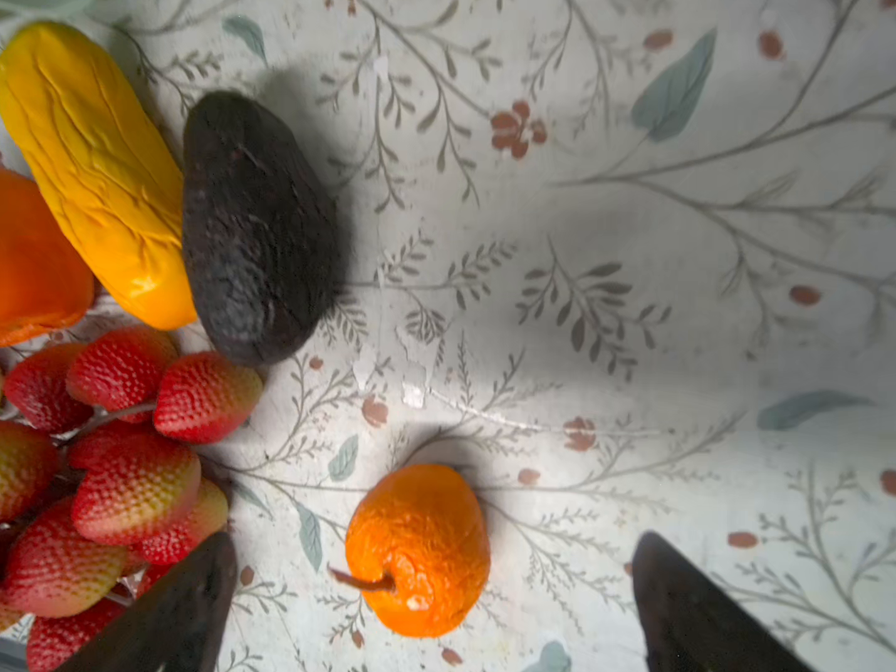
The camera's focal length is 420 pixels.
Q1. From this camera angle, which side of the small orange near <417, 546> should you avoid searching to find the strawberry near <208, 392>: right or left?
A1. right

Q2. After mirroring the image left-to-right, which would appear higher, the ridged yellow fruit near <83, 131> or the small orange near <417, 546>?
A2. the ridged yellow fruit

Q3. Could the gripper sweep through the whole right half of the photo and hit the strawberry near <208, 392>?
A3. no

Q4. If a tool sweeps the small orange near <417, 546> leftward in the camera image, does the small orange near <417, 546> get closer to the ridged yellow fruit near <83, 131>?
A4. yes

